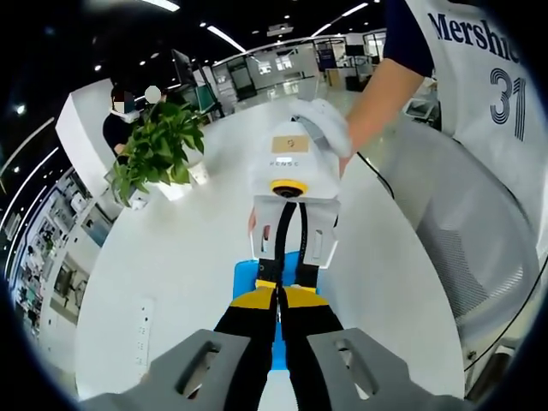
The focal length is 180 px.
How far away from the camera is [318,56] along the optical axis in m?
3.780

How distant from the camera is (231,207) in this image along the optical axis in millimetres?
476

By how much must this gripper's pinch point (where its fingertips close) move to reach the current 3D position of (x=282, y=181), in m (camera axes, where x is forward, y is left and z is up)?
(0.005, 0.000, 0.076)

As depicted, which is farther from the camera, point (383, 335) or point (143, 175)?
point (143, 175)

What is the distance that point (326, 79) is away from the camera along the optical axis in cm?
410.2

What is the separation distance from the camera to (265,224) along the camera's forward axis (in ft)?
0.587

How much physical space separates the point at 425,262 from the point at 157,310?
0.547 m

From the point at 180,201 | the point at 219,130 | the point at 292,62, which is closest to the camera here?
the point at 180,201

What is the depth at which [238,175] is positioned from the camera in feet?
1.945

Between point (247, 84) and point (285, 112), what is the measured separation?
4859 mm

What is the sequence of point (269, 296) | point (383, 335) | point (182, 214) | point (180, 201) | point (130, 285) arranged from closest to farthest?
1. point (269, 296)
2. point (383, 335)
3. point (130, 285)
4. point (182, 214)
5. point (180, 201)

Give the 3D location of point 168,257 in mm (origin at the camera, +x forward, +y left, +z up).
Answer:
(407, 288, -131)

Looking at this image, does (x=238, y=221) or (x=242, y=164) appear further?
(x=242, y=164)

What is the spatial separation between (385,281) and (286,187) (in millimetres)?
235

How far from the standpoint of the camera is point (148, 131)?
43.5cm

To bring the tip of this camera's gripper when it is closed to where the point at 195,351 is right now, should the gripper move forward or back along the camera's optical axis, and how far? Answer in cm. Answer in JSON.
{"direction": "back", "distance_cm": 7.3}

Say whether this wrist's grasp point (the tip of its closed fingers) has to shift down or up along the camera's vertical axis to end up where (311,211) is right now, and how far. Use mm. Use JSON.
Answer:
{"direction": "up", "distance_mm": 56}

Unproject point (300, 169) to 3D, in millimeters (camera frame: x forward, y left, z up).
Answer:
(114, -15, 24)

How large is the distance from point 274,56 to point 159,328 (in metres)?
5.956

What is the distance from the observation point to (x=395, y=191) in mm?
350

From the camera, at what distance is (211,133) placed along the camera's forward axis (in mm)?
1231

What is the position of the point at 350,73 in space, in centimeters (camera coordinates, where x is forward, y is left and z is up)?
(364.1, -202.3, 369.1)

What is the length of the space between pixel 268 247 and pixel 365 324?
0.187 metres

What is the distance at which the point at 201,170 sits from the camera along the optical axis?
598 millimetres

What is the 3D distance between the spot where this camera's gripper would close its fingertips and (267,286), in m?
0.054

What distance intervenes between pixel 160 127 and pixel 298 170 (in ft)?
1.799
